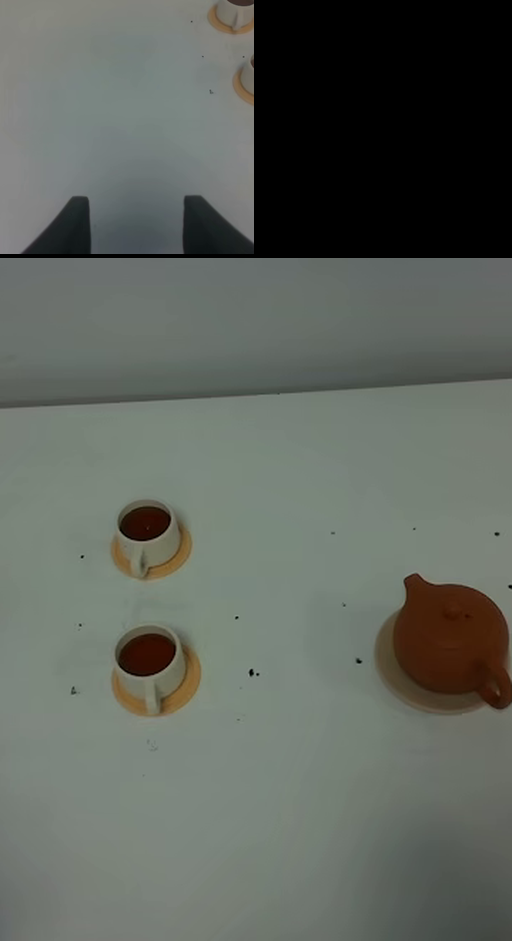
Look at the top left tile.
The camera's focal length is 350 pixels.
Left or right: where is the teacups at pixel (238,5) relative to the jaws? Right.
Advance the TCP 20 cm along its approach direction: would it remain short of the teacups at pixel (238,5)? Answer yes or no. Yes.
